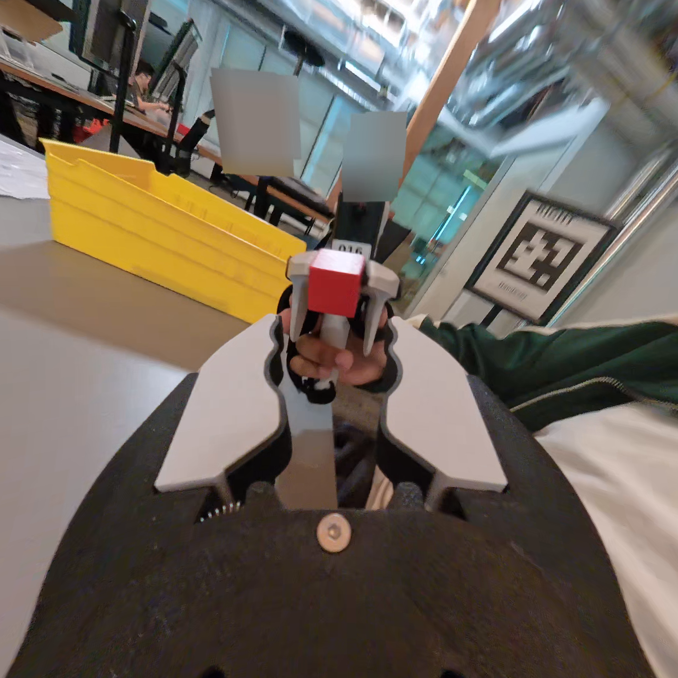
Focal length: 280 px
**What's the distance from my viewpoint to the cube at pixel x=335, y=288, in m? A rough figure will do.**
The camera is separated from the cube at pixel x=335, y=288 by 0.14 metres.

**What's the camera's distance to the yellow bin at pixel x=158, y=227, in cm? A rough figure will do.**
The distance between the lens and the yellow bin at pixel x=158, y=227 is 32 centimetres.

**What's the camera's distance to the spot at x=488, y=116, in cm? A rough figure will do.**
In this image, the depth of the spot at x=488, y=116 is roughly 313 centimetres.

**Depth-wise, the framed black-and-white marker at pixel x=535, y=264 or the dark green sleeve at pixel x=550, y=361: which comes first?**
The nearer to the camera, of the framed black-and-white marker at pixel x=535, y=264 and the dark green sleeve at pixel x=550, y=361, is the dark green sleeve.

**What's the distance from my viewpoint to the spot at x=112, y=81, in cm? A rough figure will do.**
The range from the camera to the spot at x=112, y=81 is 245 centimetres.

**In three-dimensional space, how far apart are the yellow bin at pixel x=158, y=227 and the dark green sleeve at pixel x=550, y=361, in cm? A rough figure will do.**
The actual distance between the yellow bin at pixel x=158, y=227 and the dark green sleeve at pixel x=550, y=361 is close to 50 centimetres.

